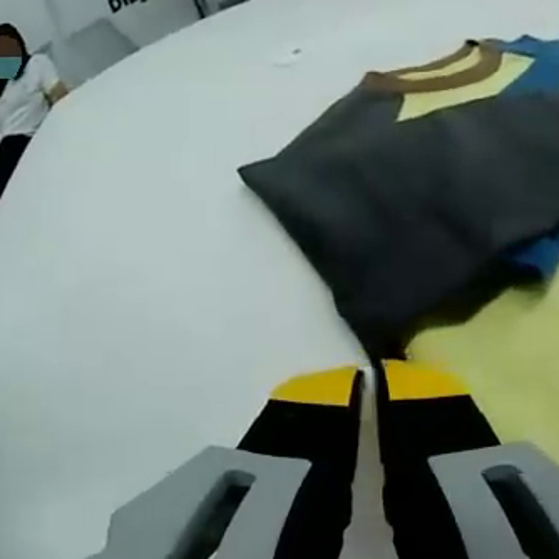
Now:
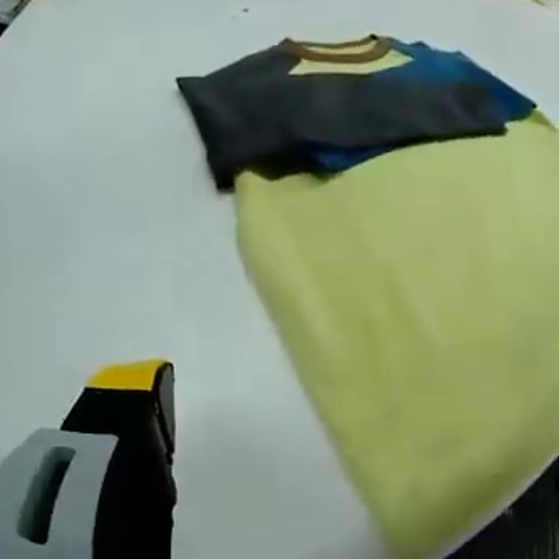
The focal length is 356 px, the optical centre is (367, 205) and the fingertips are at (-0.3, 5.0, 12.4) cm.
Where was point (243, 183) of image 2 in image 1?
[425, 345]
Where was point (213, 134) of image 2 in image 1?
[338, 259]
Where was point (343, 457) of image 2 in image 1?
out of view
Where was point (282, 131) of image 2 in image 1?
[445, 225]
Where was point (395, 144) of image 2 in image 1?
out of view
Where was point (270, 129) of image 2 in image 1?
[418, 221]
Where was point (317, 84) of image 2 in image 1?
[447, 126]
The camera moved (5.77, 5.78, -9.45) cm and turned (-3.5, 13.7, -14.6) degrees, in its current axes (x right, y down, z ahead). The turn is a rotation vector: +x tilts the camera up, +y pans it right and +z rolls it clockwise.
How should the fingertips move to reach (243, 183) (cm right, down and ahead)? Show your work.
In image 1: (425, 345)
Lens distortion: small
With the camera's turn undone = (425, 345) rotated by (3.5, -13.7, 14.6) degrees = (306, 320)
Disparity in y = 320 - 183 = 137 px
Pixels from centre = 320 - 205 = 115 px
Depth = (focal length * move down - pixels from centre * move ahead) / disparity = (356 * 5.78 - 115 * (-9.45)) / 137 = (2057.68 - (-1086.75)) / 137 = 3144.43 / 137 = 23.0 cm
Right of the camera ≈ -8.3 cm
Down from the camera ≈ -1.5 cm
From the fingertips = (right, down, depth) - fingertips = (-8.3, -1.5, 23.0) - (-0.3, 5.0, 12.4) = (-8.0, -6.5, 10.6) cm
Is that point where the fingertips would close? no
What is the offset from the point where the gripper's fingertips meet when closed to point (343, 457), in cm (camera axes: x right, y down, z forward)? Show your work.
In image 1: out of view, so can't triangulate
Depth ≈ 13.3 cm
Right of the camera ≈ -1.1 cm
Down from the camera ≈ 11.5 cm
From the fingertips = (right, down, depth) - fingertips = (-1.1, 11.5, 13.3) - (-0.3, 5.0, 12.4) = (-0.8, 6.5, 0.9) cm
Is that point where the fingertips would close? no
